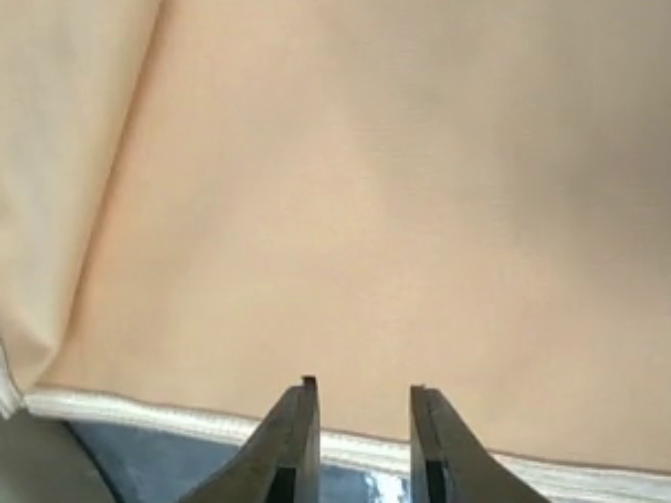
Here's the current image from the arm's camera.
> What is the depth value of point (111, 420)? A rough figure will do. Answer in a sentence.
The camera is 29 centimetres from point (111, 420).
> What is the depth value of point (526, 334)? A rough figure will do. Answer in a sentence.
The camera is 19 centimetres from point (526, 334).
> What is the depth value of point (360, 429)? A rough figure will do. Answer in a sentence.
The camera is 23 centimetres from point (360, 429).
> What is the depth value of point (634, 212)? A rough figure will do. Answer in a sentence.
The camera is 16 centimetres from point (634, 212).
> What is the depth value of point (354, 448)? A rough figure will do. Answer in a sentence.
The camera is 23 centimetres from point (354, 448).
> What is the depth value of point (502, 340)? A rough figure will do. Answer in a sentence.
The camera is 19 centimetres from point (502, 340).
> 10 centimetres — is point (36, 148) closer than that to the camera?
no
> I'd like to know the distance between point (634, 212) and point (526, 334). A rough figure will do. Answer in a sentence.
It comes to 4 centimetres.
